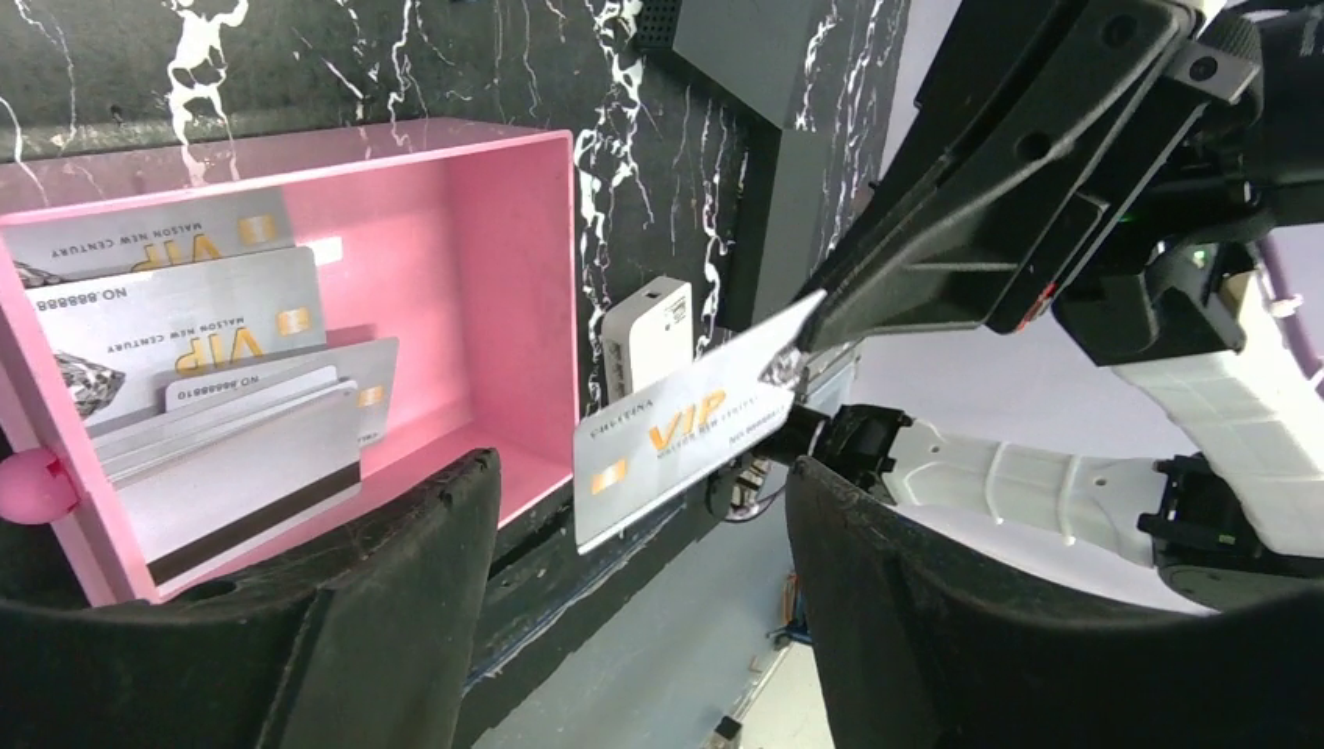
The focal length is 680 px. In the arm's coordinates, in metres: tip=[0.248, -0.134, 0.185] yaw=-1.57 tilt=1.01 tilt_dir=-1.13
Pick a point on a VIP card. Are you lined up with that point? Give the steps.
VIP card: at (217, 227)
Going straight down, the gripper lands at: (579, 436)
Offset right in the image ≈ -0.004 m
Offset up in the image ≈ 0.027 m
Image right, in the arm's axes = (cos(yaw), sin(yaw)) = (cos(-1.57), sin(-1.57)) = (0.001, -1.000)
Image up, in the arm's axes = (-sin(yaw), cos(yaw)) = (1.000, 0.001)
Move = offset right × image right + offset up × image up = -0.004 × (0.001, -1.000) + 0.027 × (1.000, 0.001) = (0.027, 0.004) m
Target = tip + move = (0.248, -0.134) + (0.027, 0.004) = (0.275, -0.130) m
Length of the move = √(0.027² + 0.004²) = 0.027 m
Lined up (within 0.02 m)? 0.027 ≥ 0.02, so no
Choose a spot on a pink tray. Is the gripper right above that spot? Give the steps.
Pink tray: at (434, 195)
Going straight down, the gripper lands at: (579, 436)
Offset right in the image ≈ 0.084 m (measured parallel to the ground, though from here the point appears left of the landing spot)
Offset up in the image ≈ 0.018 m
Image right, in the arm's axes = (cos(yaw), sin(yaw)) = (cos(-1.57), sin(-1.57)) = (0.001, -1.000)
Image up, in the arm's axes = (-sin(yaw), cos(yaw)) = (1.000, 0.001)
Move = offset right × image right + offset up × image up = 0.084 × (0.001, -1.000) + 0.018 × (1.000, 0.001) = (0.018, -0.084) m
Target = tip + move = (0.248, -0.134) + (0.018, -0.084) = (0.266, -0.218) m
Length of the move = √(0.018² + (-0.084)²) = 0.086 m
Lined up (within 0.02 m)? 0.086 ≥ 0.02, so no
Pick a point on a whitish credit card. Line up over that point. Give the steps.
Whitish credit card: at (366, 359)
Going straight down, the gripper lands at: (579, 436)
Offset right in the image ≈ 0.033 m (measured parallel to the ground, though from here the point appears left of the landing spot)
Offset up in the image ≈ -0.034 m (measured parallel to the ground, though from here the point appears above the landing spot)
Image right, in the arm's axes = (cos(yaw), sin(yaw)) = (cos(-1.57), sin(-1.57)) = (0.001, -1.000)
Image up, in the arm's axes = (-sin(yaw), cos(yaw)) = (1.000, 0.001)
Move = offset right × image right + offset up × image up = 0.033 × (0.001, -1.000) + (-0.034) × (1.000, 0.001) = (-0.034, -0.033) m
Target = tip + move = (0.248, -0.134) + (-0.034, -0.033) = (0.214, -0.167) m
Length of the move = √((-0.034)² + (-0.033)²) = 0.047 m
Lined up before moving (within 0.02 m)? 0.047 ≥ 0.02, so no
